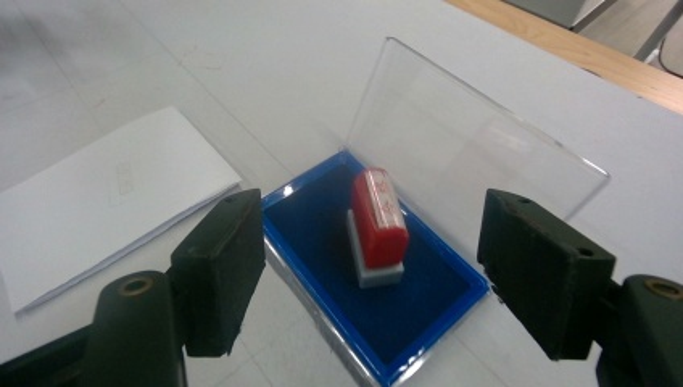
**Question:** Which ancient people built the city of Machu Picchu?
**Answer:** The Inca

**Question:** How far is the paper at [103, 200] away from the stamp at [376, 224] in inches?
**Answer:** 7.5

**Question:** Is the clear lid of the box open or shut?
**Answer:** Open

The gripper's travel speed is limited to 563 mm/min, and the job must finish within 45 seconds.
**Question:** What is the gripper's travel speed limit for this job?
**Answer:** The travel speed limit is 563 mm/min.

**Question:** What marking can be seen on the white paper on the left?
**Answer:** There is a faint, pale rectangular mark on it.

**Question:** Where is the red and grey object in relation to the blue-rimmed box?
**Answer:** It is resting inside the blue-rimmed box, on the dark blue pad.

